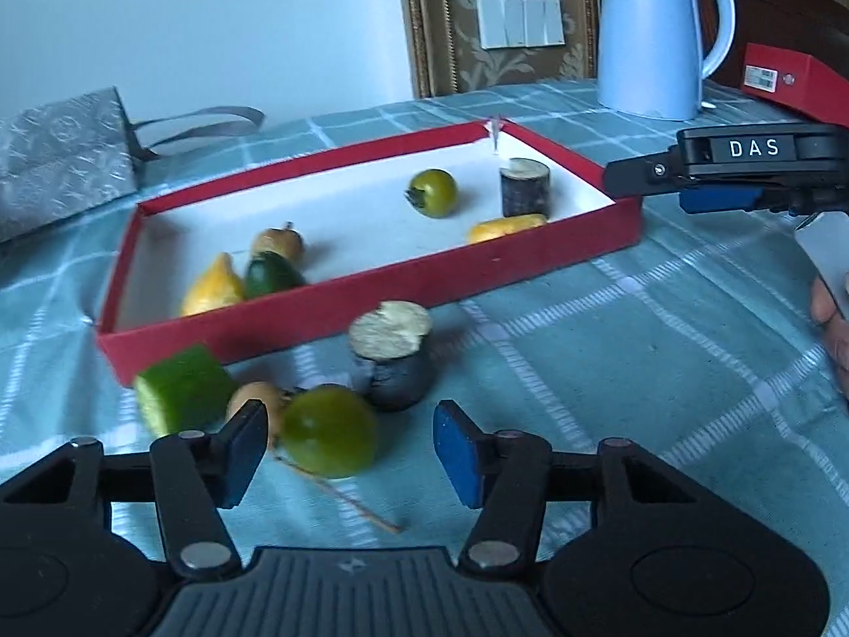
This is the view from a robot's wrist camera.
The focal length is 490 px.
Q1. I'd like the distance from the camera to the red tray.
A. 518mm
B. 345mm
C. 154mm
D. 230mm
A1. D. 230mm

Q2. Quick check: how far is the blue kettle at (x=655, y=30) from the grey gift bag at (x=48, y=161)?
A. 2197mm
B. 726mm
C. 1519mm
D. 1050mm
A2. B. 726mm

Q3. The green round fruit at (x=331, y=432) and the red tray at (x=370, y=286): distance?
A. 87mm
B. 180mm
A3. A. 87mm

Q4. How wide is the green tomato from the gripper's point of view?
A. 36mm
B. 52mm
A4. A. 36mm

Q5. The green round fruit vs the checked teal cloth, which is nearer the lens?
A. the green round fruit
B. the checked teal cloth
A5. A. the green round fruit

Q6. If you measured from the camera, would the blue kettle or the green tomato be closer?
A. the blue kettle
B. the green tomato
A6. B. the green tomato

